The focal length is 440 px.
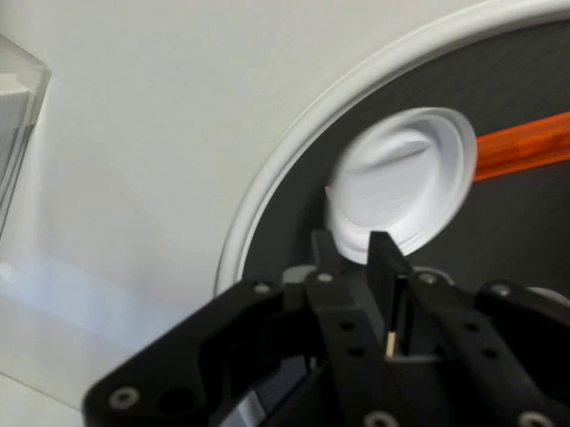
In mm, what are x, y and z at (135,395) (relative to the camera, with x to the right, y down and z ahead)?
(-28, 35, 82)

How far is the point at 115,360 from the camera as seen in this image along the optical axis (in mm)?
414

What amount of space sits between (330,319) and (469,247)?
206 mm

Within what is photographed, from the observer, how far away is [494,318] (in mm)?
118

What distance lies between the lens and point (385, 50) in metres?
0.26

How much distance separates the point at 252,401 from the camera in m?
0.35

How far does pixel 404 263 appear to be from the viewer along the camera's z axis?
141 mm

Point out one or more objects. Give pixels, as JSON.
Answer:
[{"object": "lid", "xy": [392, 172]}]

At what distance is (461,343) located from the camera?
0.306ft

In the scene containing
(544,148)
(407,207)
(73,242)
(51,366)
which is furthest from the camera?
(51,366)

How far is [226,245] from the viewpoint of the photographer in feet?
1.01

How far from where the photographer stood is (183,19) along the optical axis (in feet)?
0.94

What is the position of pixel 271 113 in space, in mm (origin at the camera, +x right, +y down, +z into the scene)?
(-9, -68, 294)

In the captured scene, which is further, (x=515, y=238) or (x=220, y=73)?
(x=220, y=73)

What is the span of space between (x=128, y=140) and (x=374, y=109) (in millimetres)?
184

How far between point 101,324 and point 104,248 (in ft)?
0.27

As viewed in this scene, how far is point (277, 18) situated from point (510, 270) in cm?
21.5

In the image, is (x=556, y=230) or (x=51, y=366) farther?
(x=51, y=366)
